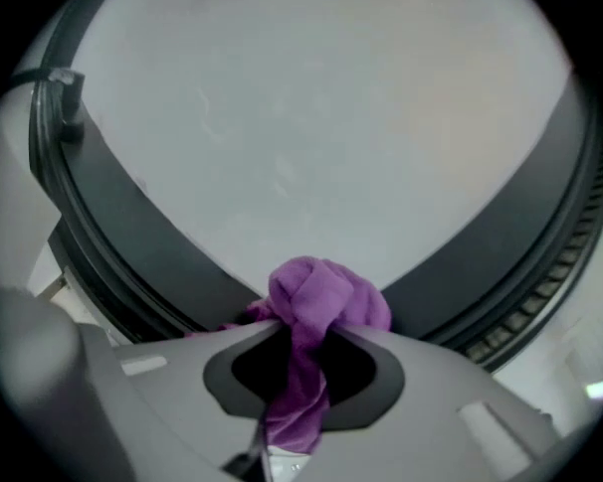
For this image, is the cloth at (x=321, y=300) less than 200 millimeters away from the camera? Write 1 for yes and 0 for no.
1
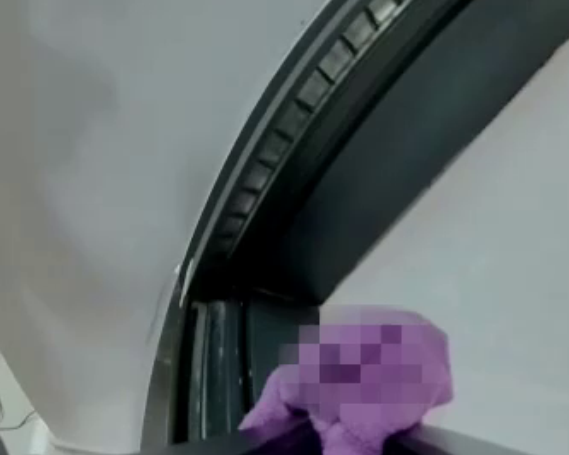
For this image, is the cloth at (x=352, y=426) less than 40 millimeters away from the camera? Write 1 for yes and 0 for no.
0
